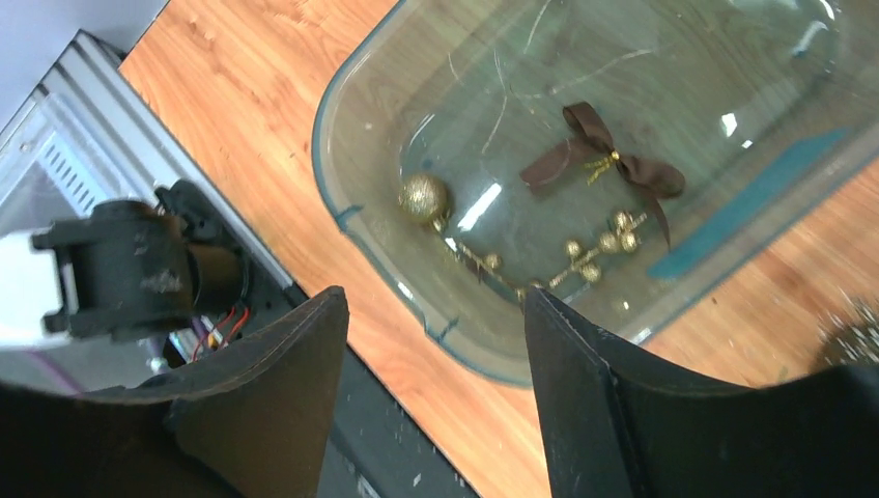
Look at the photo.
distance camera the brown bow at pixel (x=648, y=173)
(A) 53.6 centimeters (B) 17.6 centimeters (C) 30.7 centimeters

C

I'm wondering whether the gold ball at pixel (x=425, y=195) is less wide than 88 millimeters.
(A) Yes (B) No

A

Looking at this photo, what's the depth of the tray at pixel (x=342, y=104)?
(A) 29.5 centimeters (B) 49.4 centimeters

A

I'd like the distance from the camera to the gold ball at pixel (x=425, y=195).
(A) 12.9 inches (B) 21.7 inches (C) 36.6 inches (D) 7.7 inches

A

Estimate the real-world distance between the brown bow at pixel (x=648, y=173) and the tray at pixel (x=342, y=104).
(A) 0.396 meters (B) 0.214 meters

B

